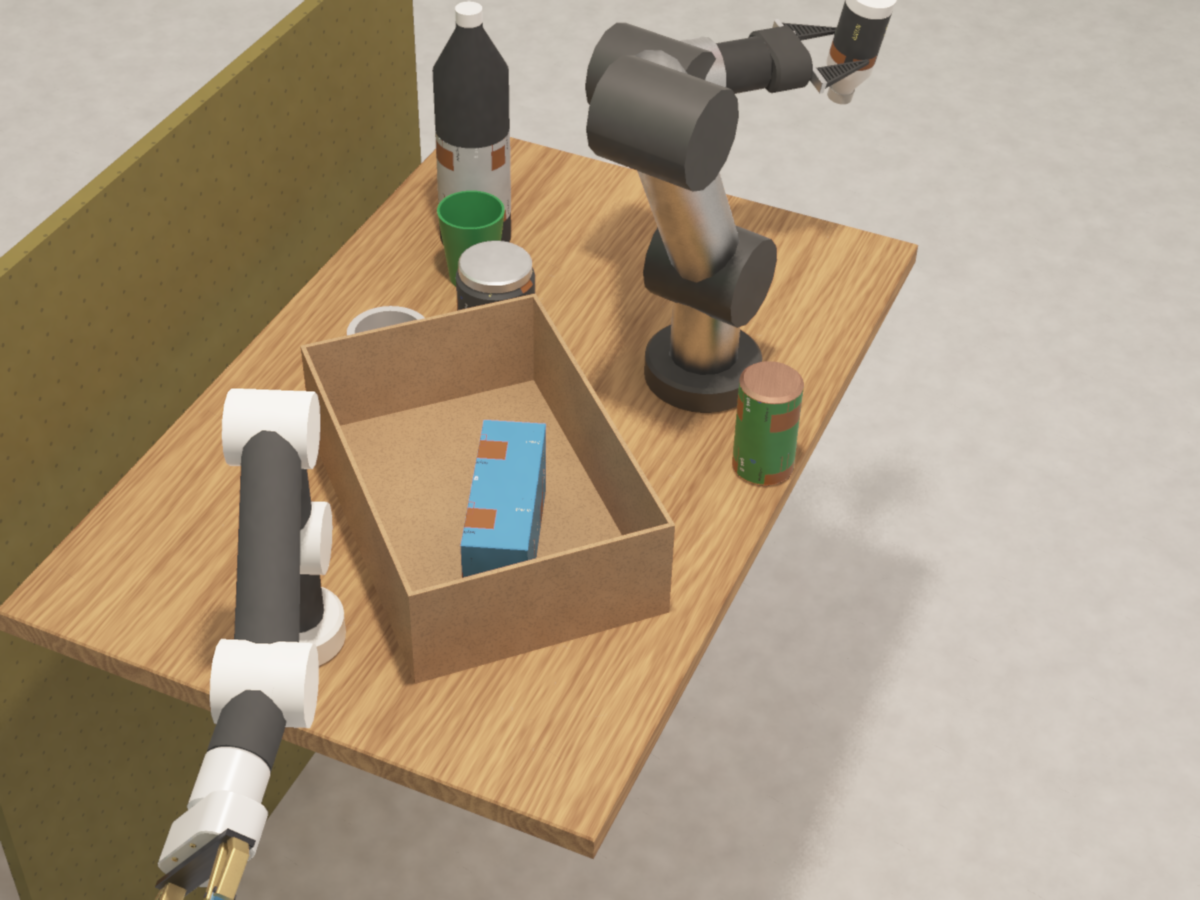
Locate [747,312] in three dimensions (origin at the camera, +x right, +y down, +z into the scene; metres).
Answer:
(0.157, -0.147, 1.945)

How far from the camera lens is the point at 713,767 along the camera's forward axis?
278.0 cm

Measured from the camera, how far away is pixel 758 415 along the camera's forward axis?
6.091 ft

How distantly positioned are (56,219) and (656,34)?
2.149ft

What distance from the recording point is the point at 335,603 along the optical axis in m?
1.738

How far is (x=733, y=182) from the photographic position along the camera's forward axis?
3.961 m

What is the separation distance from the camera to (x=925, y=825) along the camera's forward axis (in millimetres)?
2708

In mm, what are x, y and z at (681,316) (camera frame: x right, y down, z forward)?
(88, -144, 1966)

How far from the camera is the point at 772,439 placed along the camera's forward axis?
187.4 cm

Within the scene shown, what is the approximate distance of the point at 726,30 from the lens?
445.2 cm

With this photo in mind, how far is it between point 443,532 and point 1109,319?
7.060 ft

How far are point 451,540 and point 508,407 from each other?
0.214m

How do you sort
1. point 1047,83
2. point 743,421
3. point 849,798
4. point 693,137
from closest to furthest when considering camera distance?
point 693,137 → point 743,421 → point 849,798 → point 1047,83

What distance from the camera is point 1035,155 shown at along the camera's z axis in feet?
13.338

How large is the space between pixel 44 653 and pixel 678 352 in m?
0.770

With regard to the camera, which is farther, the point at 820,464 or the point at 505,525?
the point at 820,464

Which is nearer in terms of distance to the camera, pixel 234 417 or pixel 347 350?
pixel 234 417

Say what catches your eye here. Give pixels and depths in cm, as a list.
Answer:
- bottle (858, 42): 203.0 cm
- box (505, 497): 176.1 cm
